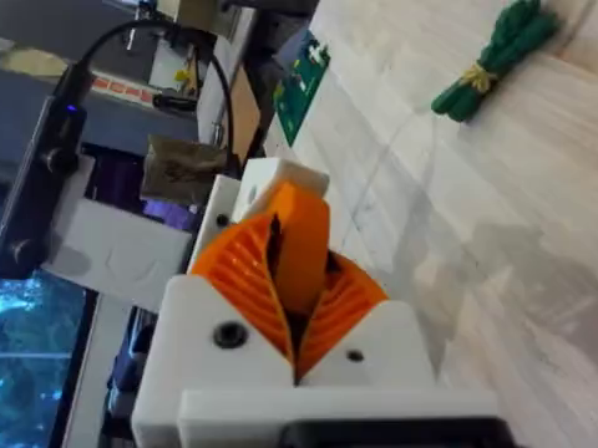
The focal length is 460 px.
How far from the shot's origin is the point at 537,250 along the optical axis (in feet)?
0.945

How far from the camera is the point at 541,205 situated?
292 millimetres

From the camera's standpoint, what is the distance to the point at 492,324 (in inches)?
12.08

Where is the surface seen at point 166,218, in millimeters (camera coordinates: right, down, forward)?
(-592, -25, 2016)

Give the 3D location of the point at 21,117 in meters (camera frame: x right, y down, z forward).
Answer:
(-1.667, -0.642, 2.684)

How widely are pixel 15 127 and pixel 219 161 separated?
180.5 cm

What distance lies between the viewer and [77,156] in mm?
322

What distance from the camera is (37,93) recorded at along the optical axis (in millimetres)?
2817

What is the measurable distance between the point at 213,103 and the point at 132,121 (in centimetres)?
88.6

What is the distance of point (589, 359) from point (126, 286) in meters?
0.279

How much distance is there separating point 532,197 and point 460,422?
0.231 metres

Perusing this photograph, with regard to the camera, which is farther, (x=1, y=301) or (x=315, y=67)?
(x=1, y=301)

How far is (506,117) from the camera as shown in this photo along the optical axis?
0.336 metres

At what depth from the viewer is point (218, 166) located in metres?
1.537

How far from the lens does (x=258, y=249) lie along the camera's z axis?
173 millimetres

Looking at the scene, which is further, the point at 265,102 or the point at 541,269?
the point at 265,102

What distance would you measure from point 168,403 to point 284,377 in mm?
30

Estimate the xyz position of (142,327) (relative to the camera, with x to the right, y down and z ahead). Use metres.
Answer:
(-0.141, 0.094, 0.407)

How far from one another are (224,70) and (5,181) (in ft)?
4.543

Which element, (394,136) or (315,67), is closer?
(394,136)

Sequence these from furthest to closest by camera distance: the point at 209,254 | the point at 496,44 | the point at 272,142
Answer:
the point at 272,142, the point at 496,44, the point at 209,254

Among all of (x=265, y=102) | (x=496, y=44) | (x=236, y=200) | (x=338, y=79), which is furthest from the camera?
(x=265, y=102)

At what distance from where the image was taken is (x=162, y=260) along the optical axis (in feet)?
1.025
